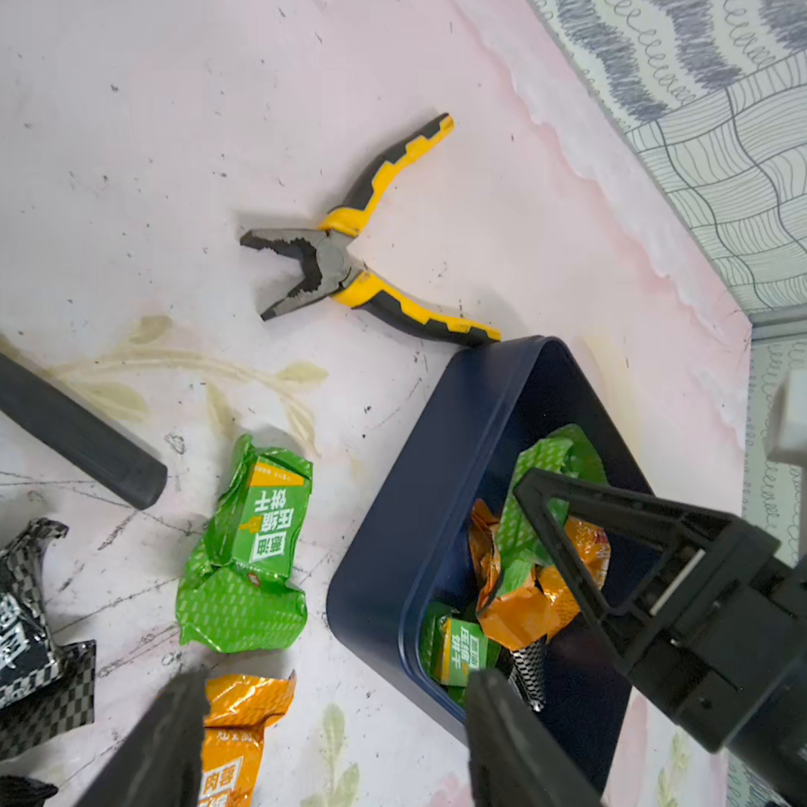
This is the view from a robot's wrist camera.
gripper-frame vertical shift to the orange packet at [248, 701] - Down 9.8 cm
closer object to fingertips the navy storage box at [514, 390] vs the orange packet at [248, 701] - The orange packet
